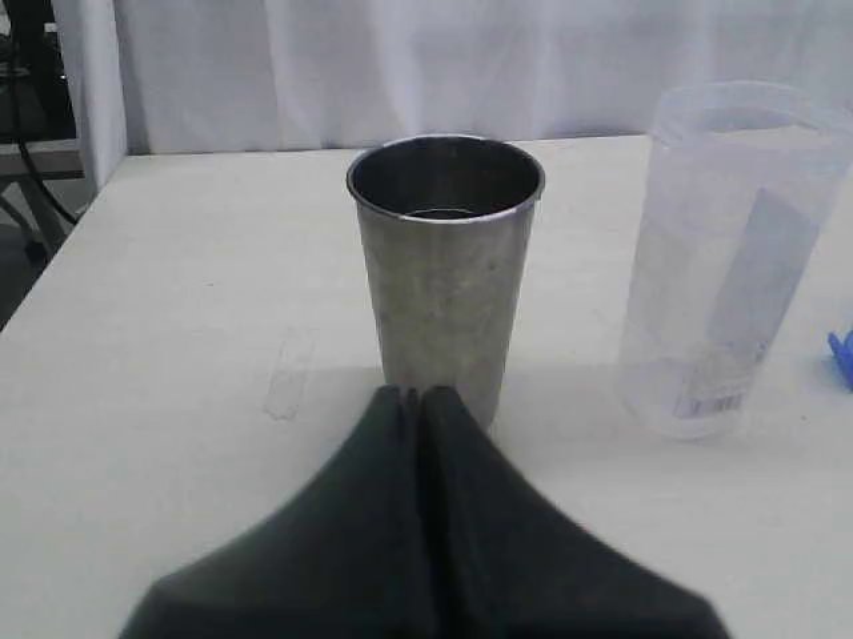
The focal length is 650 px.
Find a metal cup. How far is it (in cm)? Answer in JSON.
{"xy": [447, 266], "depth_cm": 27.3}
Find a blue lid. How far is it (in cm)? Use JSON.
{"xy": [843, 357], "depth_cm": 39.6}
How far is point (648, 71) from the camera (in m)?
0.66
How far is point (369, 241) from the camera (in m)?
0.28
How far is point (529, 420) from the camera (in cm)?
36.2
